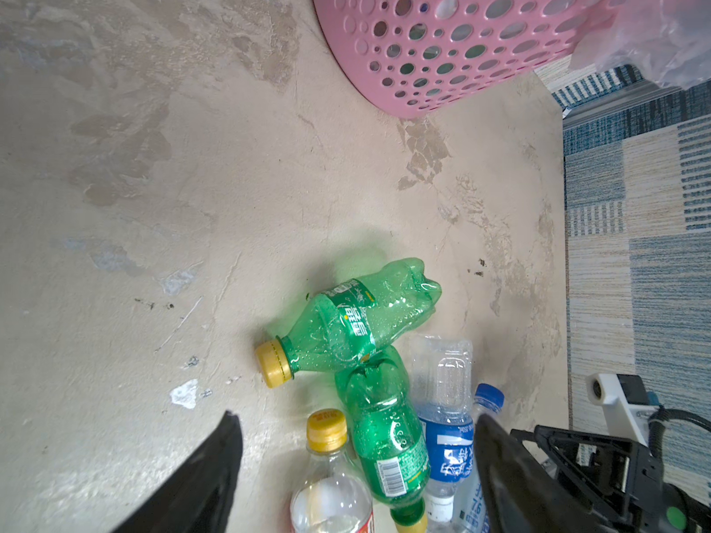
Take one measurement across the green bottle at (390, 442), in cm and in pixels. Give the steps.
Real span ≈ 5.5 cm
Opposite edges: (356, 453), (422, 433)
Span in the image = sqrt((422 - 356)^2 + (453 - 433)^2) = 69 px
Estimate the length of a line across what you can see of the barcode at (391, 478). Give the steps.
Real span ≈ 3.0 cm
Opposite edges: (386, 460), (396, 496)
Span in the image = sqrt((396 - 386)^2 + (496 - 460)^2) = 37 px
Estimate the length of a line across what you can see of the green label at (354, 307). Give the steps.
Real span ≈ 5.2 cm
Opposite edges: (343, 283), (374, 347)
Span in the image = sqrt((374 - 343)^2 + (347 - 283)^2) = 71 px
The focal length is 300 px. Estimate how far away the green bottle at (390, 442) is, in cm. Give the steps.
Distance = focal length * real span / span in the image = 300 * 5.5 / 69 = 23.9 cm
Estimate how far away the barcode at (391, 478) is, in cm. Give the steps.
Distance = focal length * real span / span in the image = 300 * 3.0 / 37 = 24.3 cm
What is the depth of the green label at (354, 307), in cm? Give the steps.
Distance = focal length * real span / span in the image = 300 * 5.2 / 71 = 22.0 cm
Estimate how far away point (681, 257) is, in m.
0.566
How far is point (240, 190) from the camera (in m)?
0.227
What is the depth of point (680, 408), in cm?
53.8
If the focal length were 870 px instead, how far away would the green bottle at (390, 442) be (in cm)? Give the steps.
Distance = focal length * real span / span in the image = 870 * 5.5 / 69 = 69.3 cm
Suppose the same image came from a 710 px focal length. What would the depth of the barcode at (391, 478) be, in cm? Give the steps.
Distance = focal length * real span / span in the image = 710 * 3.0 / 37 = 57.6 cm
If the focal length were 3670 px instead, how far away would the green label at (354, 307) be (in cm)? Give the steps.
Distance = focal length * real span / span in the image = 3670 * 5.2 / 71 = 268.8 cm
